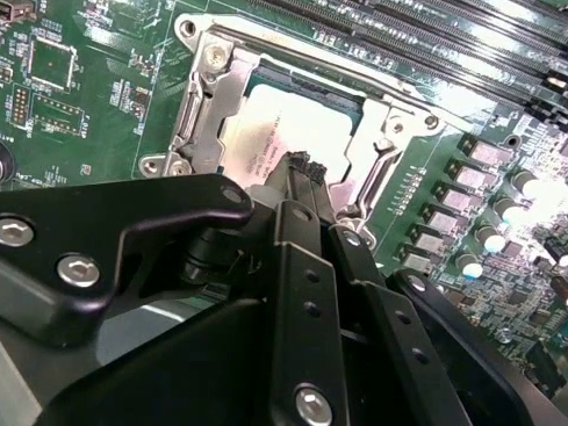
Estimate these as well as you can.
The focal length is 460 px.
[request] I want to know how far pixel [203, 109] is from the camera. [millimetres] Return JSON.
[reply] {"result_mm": 167}
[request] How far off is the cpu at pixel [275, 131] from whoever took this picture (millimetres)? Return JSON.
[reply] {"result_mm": 168}
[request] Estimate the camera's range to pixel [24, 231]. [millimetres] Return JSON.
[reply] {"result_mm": 73}
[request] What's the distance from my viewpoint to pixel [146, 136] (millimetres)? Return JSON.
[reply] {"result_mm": 178}
